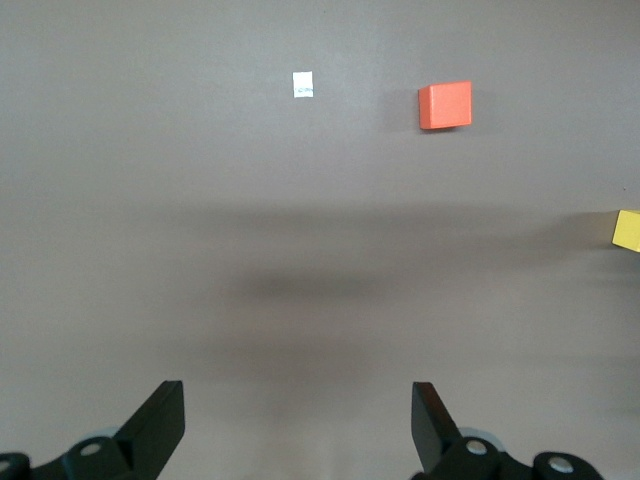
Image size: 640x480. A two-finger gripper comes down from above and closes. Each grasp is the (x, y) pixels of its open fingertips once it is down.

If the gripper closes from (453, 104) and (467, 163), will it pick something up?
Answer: No

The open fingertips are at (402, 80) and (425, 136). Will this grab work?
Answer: No

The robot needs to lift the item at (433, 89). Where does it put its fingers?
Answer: [[427, 79], [455, 132]]

